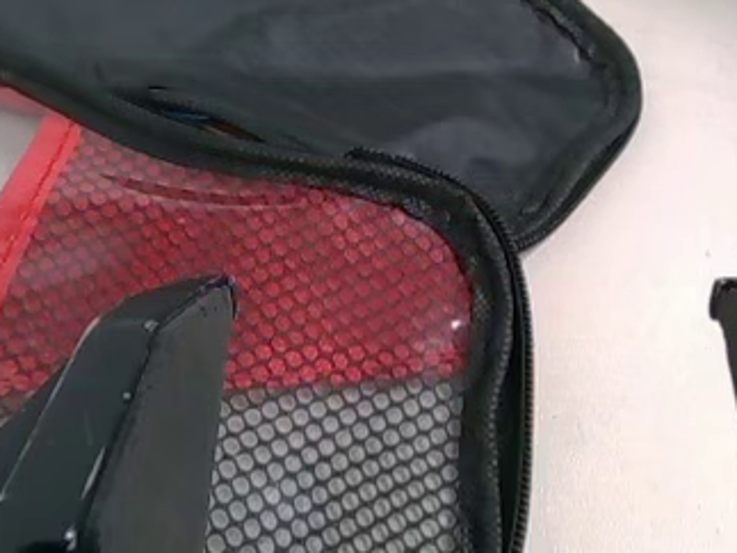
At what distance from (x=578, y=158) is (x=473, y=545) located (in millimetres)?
114

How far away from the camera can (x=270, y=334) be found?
198 mm

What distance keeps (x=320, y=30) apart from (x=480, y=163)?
69 millimetres

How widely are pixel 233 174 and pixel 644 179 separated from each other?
11.2 cm

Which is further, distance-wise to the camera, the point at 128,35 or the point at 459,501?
the point at 128,35

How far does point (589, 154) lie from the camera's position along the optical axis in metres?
0.245

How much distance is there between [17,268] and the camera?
20.0 centimetres

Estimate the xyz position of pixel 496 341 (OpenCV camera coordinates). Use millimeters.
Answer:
(28, 14, 197)

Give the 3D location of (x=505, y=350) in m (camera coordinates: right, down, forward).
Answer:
(0.030, 0.016, 0.194)

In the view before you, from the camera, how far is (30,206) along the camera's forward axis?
209 mm

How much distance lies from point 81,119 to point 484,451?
0.417 feet

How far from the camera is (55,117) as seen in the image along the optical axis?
0.745ft

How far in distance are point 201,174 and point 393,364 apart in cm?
6.6

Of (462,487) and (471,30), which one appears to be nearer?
(462,487)

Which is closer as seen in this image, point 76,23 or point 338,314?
point 338,314

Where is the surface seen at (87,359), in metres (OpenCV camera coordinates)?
(-0.023, 0.007, 0.076)

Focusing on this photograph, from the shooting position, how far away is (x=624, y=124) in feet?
0.827

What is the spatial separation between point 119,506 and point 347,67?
0.207m

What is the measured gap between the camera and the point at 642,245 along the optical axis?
0.752 ft

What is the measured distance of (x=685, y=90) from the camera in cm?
26.9

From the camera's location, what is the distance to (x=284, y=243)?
0.209 m
